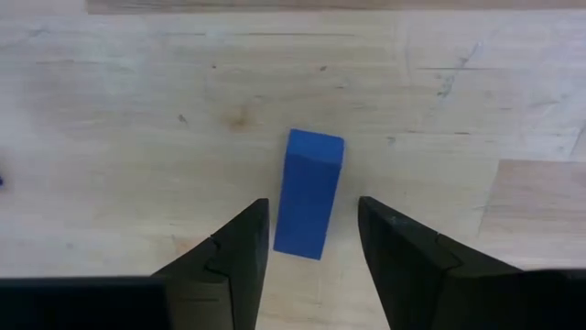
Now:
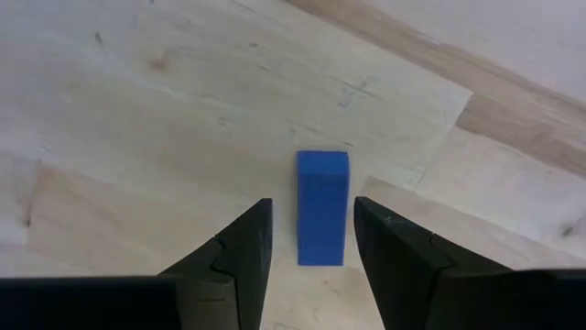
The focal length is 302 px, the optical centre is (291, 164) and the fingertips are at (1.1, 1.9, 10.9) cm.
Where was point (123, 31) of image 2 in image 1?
[199, 104]
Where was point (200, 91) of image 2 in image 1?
[285, 133]
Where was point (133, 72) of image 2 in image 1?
[217, 138]
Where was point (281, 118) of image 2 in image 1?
[374, 131]
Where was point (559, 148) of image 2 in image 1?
out of view
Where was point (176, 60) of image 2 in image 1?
[253, 112]
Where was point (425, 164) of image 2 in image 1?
[578, 123]
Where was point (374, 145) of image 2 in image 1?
[499, 124]
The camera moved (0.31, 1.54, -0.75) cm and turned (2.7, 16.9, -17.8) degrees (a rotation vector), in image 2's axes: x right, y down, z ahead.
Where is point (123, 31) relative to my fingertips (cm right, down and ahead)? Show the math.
In image 1: (199, 104)
Lens distortion: small
Without the rotation = (199, 104) rotated by (-2.7, -16.9, 17.8) degrees = (117, 68)
Parallax in y = 68 - 31 = 37 px
Pixels from centre = 68 - 164 = -96 px
Depth = (focal length * move down - pixels from centre * move ahead) / parallax = (302 * 1.54 - (-96) * (-0.75)) / 37 = (465.08 - 72) / 37 = 393.08 / 37 = 10.6 cm
Right of the camera = (x - centre x) * depth / focal length = (123 - 291) * 10.6 / 302 = -5.9 cm
Down from the camera = (y - centre y) * depth / focal length = (31 - 164) * 10.6 / 302 = -4.7 cm
From the fingertips = (right, down, depth) - fingertips = (-5.9, -4.7, 10.6) - (1.1, 1.9, 10.9) = (-7.0, -6.6, -0.3) cm
If I closed now, would that point be between the fingertips? no
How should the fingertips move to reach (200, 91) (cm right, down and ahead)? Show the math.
In image 1: (285, 133)
Lens distortion: small
Without the rotation = (285, 133) rotated by (-2.7, -16.9, 17.8) degrees = (203, 132)
Parallax in y = 132 - 91 = 41 px
Pixels from centre = 132 - 164 = -32 px
Depth = (focal length * move down - pixels from centre * move ahead) / parallax = (302 * 1.54 - (-32) * (-0.75)) / 41 = (465.08 - 24) / 41 = 441.08 / 41 = 10.8 cm
Right of the camera = (x - centre x) * depth / focal length = (200 - 291) * 10.8 / 302 = -3.3 cm
Down from the camera = (y - centre y) * depth / focal length = (91 - 164) * 10.8 / 302 = -2.6 cm
From the fingertips = (right, down, depth) - fingertips = (-3.3, -2.6, 10.8) - (1.1, 1.9, 10.9) = (-4.4, -4.5, -0.1) cm
If I closed now, would that point be between the fingertips? no
